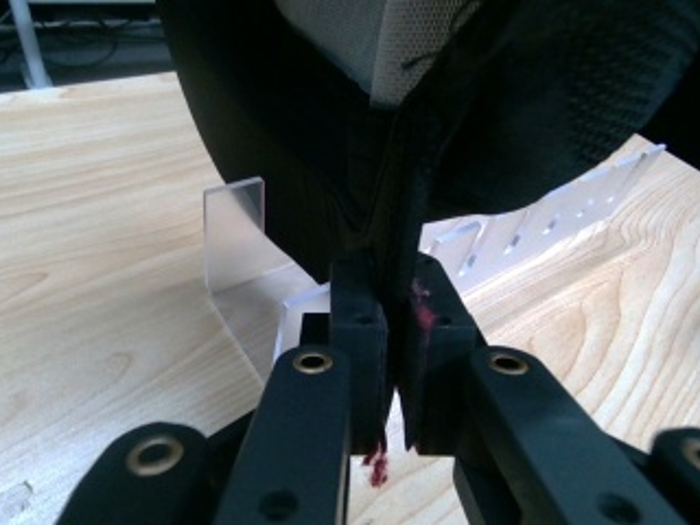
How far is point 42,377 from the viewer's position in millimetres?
195

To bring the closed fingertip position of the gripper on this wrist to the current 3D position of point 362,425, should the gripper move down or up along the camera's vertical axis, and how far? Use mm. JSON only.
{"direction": "down", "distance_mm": 21}

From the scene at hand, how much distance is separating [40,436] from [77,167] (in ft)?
0.561

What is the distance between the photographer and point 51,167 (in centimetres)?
28.0

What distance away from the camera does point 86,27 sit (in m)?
1.683

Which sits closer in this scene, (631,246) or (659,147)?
(659,147)

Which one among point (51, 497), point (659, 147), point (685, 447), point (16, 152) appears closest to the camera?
point (685, 447)

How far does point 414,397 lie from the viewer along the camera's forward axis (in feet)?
0.278

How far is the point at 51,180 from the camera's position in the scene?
0.273 meters

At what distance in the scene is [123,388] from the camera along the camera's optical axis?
0.655 feet

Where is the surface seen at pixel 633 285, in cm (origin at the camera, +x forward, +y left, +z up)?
(31.9, -18.7, -1.5)

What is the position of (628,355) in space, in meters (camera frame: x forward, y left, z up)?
(0.275, -0.159, -0.053)

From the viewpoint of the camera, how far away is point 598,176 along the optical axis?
0.279m

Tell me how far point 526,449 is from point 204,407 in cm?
17.2

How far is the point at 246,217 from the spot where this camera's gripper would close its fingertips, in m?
0.117

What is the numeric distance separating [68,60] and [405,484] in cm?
179.5

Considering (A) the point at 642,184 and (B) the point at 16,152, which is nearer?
(B) the point at 16,152

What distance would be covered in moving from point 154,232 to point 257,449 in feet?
0.767

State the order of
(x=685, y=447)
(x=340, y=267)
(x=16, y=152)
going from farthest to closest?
(x=16, y=152) > (x=340, y=267) > (x=685, y=447)

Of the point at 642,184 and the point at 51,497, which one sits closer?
the point at 51,497

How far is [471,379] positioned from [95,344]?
0.630 feet

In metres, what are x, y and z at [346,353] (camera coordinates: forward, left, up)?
(0.073, 0.001, -0.014)

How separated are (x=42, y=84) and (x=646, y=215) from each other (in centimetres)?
160.3

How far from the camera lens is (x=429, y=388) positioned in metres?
0.082

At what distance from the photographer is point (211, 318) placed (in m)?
0.232

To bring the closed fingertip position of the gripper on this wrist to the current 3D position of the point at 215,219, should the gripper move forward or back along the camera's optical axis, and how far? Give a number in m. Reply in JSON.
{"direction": "forward", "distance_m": 0.092}

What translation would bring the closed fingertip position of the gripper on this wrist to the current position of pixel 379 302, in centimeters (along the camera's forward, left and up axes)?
(-2.4, 0.0, 0.0)
